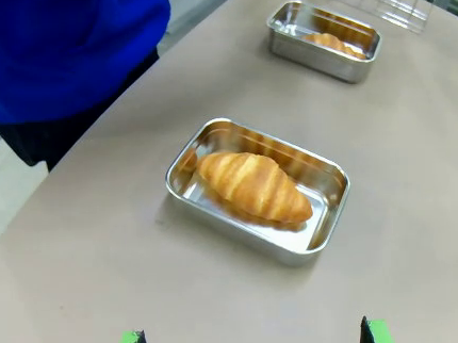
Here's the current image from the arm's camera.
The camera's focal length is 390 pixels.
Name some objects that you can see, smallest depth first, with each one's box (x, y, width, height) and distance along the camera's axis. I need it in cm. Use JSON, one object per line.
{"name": "golden croissant", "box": [197, 152, 115, 72], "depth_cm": 42.7}
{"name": "rectangular metal tray", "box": [166, 118, 183, 147], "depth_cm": 45.2}
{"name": "golden croissant", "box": [305, 33, 61, 27], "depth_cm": 58.5}
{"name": "rectangular metal tray", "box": [267, 0, 114, 83], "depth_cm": 65.4}

